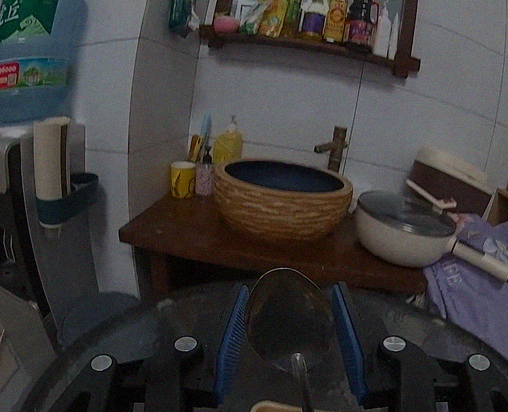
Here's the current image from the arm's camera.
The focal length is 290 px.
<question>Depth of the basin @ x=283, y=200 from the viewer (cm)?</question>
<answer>Maybe 63.1 centimeters.</answer>
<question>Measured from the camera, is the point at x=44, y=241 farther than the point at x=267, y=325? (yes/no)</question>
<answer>yes</answer>
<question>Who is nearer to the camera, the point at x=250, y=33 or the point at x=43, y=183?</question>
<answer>Closer: the point at x=43, y=183</answer>
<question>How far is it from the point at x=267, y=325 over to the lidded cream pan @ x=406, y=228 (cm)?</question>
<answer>They're about 56.7 centimeters apart.</answer>
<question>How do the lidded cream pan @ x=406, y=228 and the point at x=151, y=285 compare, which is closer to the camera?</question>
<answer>the lidded cream pan @ x=406, y=228</answer>
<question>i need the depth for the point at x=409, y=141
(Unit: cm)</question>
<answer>Close to 93.3 centimeters.</answer>
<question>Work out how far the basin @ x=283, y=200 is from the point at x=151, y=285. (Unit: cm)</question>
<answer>Close to 55.9 centimeters.</answer>
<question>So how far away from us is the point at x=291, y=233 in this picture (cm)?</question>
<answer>Estimated at 67.4 centimeters.</answer>
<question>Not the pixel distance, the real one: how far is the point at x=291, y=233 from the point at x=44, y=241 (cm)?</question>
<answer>roughly 63.4 centimeters</answer>
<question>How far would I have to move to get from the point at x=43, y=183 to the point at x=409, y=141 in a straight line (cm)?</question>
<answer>I'd say 112.9 centimeters.</answer>
